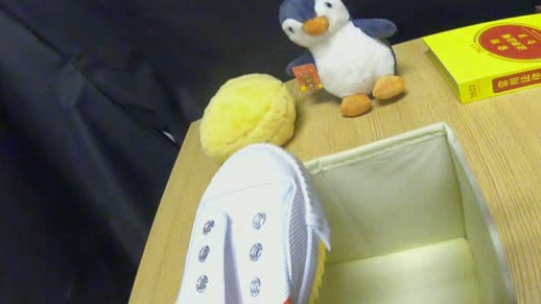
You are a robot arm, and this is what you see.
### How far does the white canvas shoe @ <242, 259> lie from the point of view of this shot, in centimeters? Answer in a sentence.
Its depth is about 15.3 cm.

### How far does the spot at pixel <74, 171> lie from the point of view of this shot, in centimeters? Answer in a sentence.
Its depth is about 84.0 cm.

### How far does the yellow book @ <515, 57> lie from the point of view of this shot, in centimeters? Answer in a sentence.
Its depth is about 38.6 cm.

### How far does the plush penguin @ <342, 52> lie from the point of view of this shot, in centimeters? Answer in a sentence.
Its depth is about 47.0 cm.

